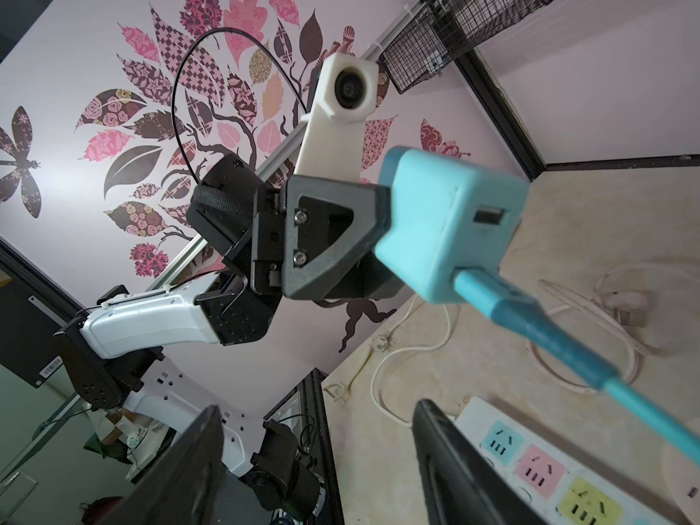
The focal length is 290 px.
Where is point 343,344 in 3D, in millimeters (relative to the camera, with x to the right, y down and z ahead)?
(-25, 204, 806)

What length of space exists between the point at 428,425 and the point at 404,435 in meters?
0.45

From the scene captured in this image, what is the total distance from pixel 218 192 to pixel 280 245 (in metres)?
0.09

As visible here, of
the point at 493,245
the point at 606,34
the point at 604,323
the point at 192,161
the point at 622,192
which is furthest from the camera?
the point at 192,161

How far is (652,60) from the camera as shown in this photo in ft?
1.53

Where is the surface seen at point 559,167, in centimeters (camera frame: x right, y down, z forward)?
(46.5, -20.2, 71.3)

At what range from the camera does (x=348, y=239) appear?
122 mm

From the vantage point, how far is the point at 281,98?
62.8cm

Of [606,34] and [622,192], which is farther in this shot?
[622,192]

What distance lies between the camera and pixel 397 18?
617 mm

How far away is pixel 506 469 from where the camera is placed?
0.34 m

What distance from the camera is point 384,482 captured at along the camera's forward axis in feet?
1.48

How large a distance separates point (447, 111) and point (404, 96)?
110mm

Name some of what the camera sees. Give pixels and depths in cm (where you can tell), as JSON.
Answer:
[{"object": "teal cable", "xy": [546, 331]}, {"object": "white power strip", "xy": [546, 473], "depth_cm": 31.6}]

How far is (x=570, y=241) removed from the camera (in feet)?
1.75

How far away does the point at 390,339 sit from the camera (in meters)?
0.67

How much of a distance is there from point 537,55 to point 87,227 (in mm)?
990

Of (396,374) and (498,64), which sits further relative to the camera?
(498,64)
